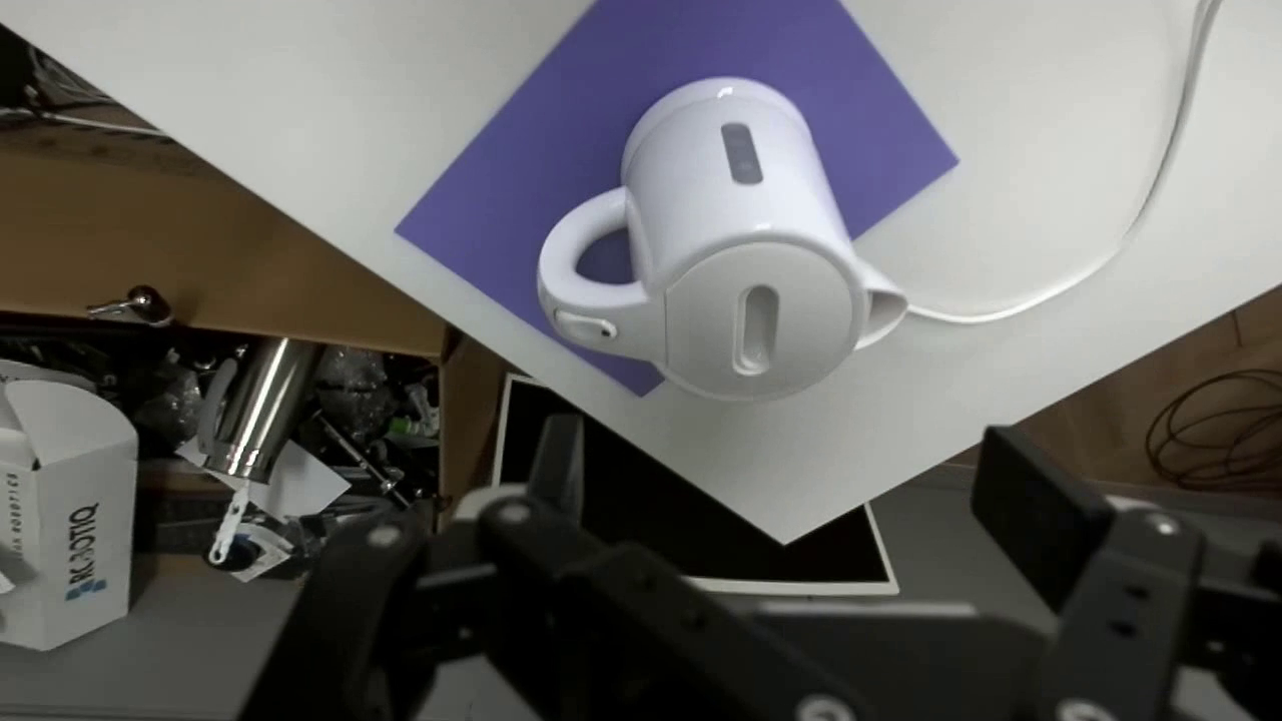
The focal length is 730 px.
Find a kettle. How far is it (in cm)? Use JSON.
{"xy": [737, 210], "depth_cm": 36.6}
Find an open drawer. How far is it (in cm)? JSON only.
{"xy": [300, 251], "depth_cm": 100.1}
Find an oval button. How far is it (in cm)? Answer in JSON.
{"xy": [585, 325], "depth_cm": 39.5}
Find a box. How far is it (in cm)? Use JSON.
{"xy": [75, 531], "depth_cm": 95.2}
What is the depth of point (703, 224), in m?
0.367
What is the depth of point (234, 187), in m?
1.064
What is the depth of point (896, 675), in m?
0.085
